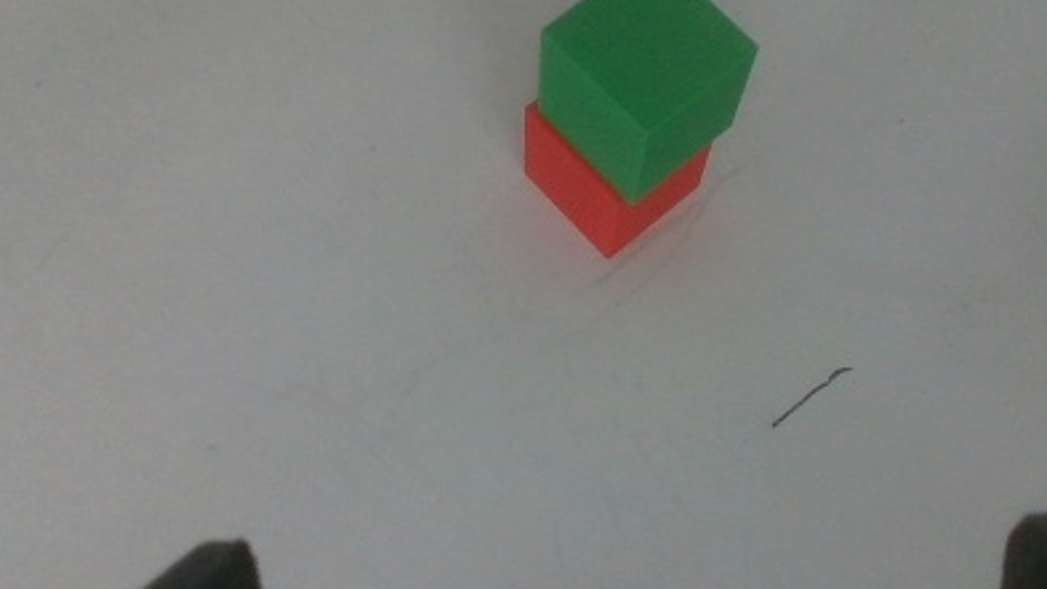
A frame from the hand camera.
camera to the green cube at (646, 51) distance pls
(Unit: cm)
35.8 cm
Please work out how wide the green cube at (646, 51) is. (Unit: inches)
2.4 in
